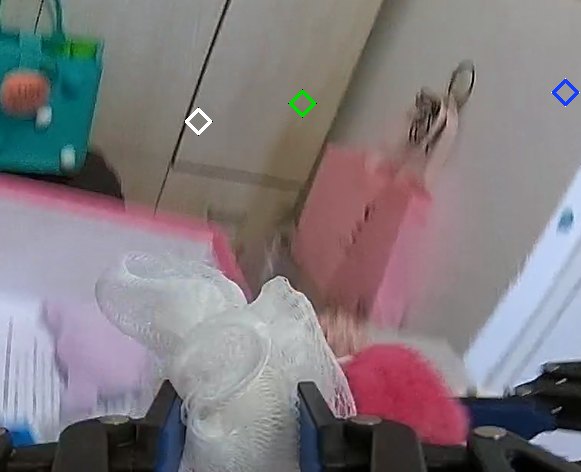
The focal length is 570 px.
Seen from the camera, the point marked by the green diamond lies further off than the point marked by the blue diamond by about 0.481 metres.
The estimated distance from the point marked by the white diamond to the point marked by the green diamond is 0.244 metres.
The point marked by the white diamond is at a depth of 1.192 metres.
